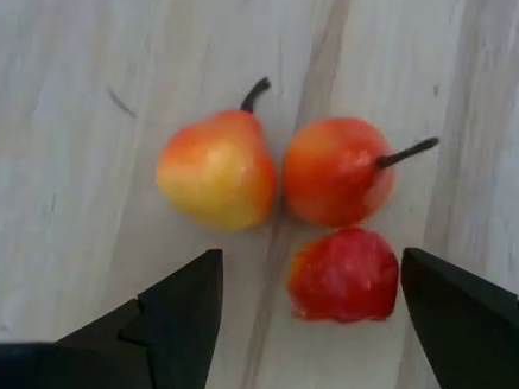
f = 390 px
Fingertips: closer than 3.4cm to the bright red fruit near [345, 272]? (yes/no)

Yes.

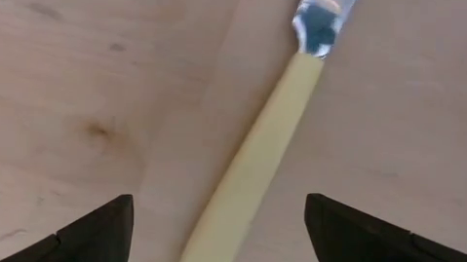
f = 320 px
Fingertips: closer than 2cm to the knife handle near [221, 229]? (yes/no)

No.

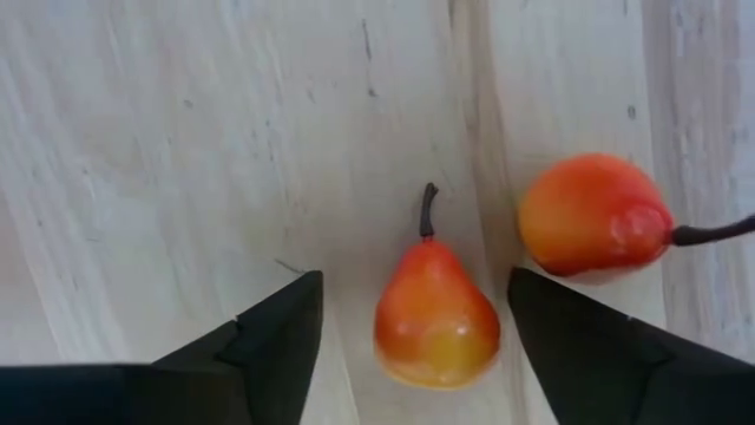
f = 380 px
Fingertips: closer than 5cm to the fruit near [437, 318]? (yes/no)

Yes.

